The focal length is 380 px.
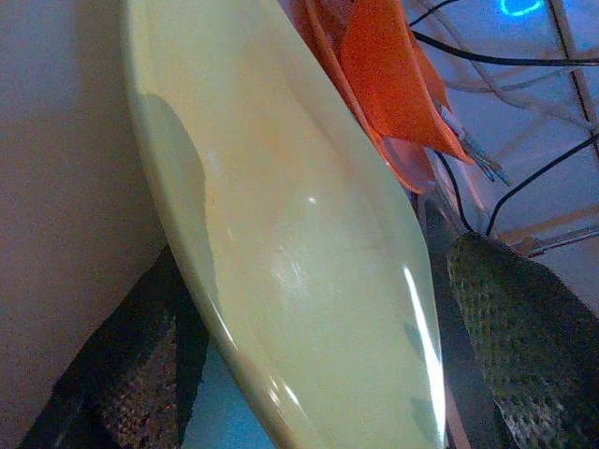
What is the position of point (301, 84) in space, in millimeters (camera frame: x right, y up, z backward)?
(0, 70, -183)

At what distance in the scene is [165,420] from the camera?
0.07m

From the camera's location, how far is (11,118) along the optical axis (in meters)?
0.08

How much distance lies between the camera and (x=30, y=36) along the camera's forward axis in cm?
8.6

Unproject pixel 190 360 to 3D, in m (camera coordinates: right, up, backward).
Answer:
(-0.022, -0.026, -0.074)

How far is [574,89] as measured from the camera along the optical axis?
1.550 ft

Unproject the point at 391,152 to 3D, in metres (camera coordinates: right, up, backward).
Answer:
(0.081, 0.069, -0.339)

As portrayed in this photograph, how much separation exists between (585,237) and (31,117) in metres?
0.66

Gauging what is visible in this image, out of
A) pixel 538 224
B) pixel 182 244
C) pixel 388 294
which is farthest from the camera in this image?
pixel 538 224

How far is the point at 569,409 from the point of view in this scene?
5.8cm

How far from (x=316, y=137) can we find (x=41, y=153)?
127mm

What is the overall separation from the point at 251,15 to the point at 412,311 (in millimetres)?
166

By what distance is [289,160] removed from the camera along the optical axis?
156mm

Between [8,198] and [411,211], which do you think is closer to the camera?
[8,198]

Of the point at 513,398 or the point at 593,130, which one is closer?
the point at 513,398

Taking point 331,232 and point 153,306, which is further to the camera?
point 331,232

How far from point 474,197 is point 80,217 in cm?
59.0

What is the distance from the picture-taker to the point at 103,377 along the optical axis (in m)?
0.06

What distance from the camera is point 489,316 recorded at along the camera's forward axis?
0.265 feet

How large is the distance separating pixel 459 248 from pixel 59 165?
0.10m

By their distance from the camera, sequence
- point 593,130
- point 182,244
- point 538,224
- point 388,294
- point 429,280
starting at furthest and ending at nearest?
point 538,224 → point 593,130 → point 429,280 → point 388,294 → point 182,244

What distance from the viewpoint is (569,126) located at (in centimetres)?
50.1

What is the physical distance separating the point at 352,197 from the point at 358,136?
0.04 meters
